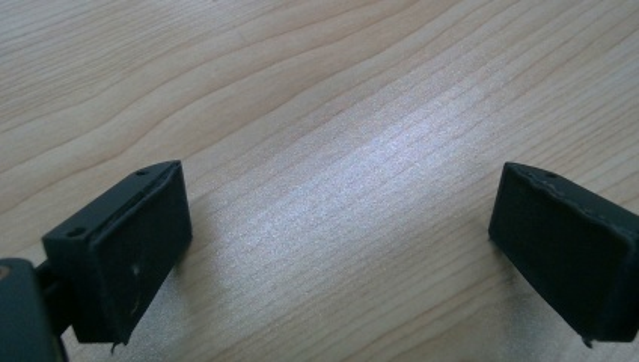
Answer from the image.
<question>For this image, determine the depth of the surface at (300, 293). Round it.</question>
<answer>roughly 10 cm</answer>
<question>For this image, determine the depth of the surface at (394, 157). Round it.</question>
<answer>roughly 11 cm</answer>
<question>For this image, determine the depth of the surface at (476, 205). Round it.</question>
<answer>roughly 11 cm</answer>
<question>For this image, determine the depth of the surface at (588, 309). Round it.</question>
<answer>roughly 6 cm</answer>
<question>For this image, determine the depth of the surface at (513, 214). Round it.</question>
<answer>roughly 8 cm</answer>
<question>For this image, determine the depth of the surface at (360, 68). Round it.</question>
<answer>roughly 13 cm</answer>
